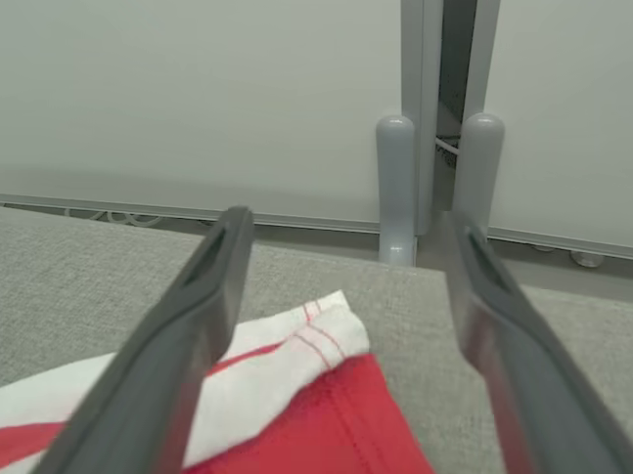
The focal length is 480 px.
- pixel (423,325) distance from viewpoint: 198 millimeters.
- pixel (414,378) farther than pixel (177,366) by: 102 millimeters.
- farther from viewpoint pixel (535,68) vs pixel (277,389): Pixel (535,68).
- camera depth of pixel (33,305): 215 millimeters.
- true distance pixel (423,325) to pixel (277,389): 65 millimeters.
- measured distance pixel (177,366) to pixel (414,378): 121 millimeters.
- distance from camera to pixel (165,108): 513 millimeters.
